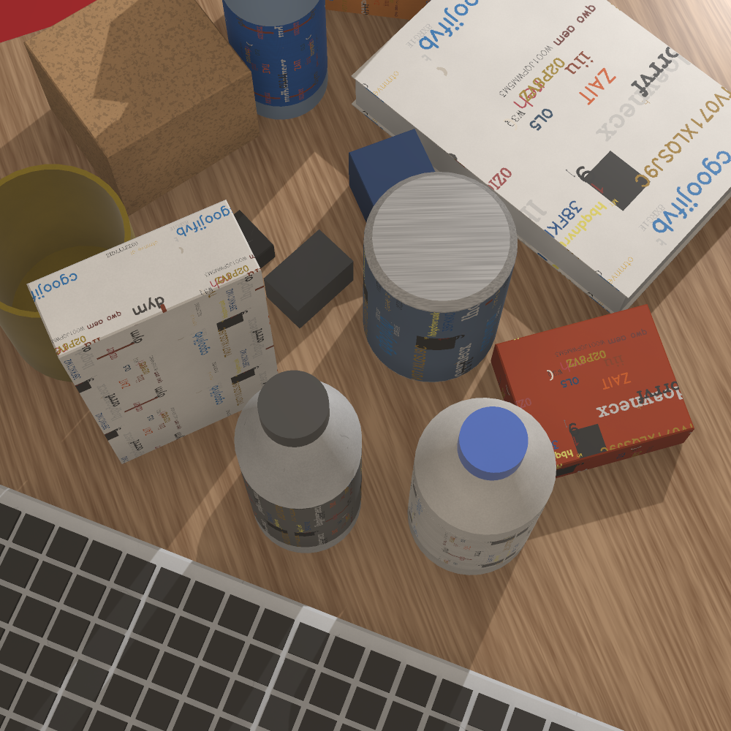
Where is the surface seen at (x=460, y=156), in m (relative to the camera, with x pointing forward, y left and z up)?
(0.762, -0.052, 0.116)

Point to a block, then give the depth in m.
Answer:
(309,278), 0.743 m

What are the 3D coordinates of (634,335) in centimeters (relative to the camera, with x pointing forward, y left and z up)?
(73.2, -14.3, 1.6)

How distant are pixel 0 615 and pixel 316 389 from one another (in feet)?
0.748

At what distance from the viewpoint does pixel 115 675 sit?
681 millimetres

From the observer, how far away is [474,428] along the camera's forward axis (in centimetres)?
60.0

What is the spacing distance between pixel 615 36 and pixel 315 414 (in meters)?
0.340

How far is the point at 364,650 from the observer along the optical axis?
686mm

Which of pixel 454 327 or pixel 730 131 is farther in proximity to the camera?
pixel 730 131

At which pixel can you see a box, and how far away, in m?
[162,330], 0.602 m

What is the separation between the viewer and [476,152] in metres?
0.763

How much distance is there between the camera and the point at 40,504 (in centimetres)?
71.3

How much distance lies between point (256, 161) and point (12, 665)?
1.017ft

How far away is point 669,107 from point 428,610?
31.0cm

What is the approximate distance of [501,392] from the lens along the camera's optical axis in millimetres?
746

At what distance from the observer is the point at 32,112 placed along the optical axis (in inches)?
31.73

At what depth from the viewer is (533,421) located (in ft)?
2.104

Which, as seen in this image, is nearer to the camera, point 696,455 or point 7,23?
point 696,455

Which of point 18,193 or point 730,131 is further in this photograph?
point 730,131
